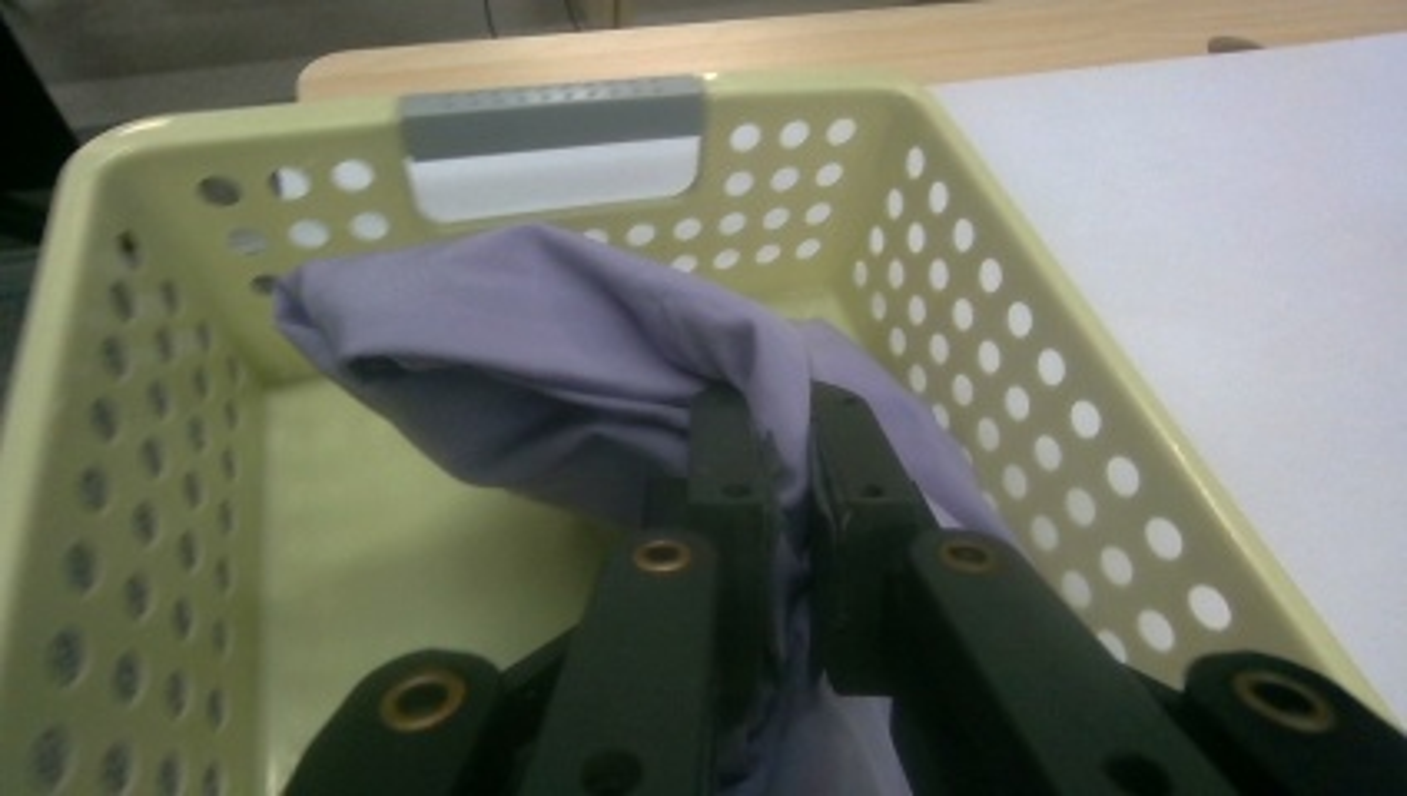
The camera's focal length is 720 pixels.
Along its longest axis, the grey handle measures 7.6 centimetres.
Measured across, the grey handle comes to 1.4 centimetres.
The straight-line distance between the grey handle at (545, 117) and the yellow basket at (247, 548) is 13.4 centimetres.
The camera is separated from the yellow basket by 18.4 centimetres.
